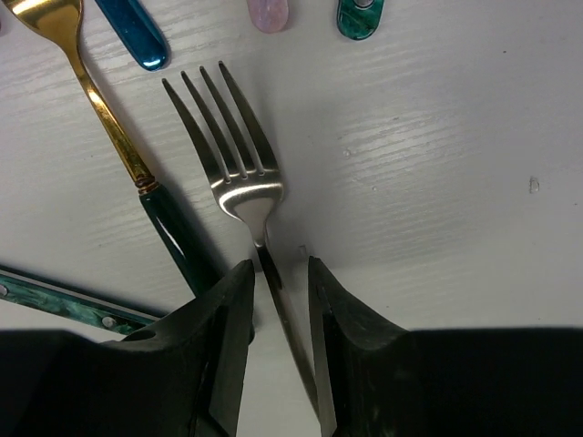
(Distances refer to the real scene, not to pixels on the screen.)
(1) What's the spatial distance between the spot at pixel [348, 232] and the spot at pixel [324, 377]? Roughly is fine.
Solution: In the real scene, the spot at pixel [348, 232] and the spot at pixel [324, 377] are separated by 0.07 metres, point to point.
(2) does the gold fork located at [104, 117] sit closer to the lens than the teal riveted handle located at [64, 300] does
True or false?
Solution: True
(3) Tell me which of the spot at pixel [403, 29] and the spot at pixel [348, 232] sits nearer to the lens.
Solution: When the spot at pixel [403, 29] and the spot at pixel [348, 232] are compared by distance to the camera, the closer is the spot at pixel [403, 29].
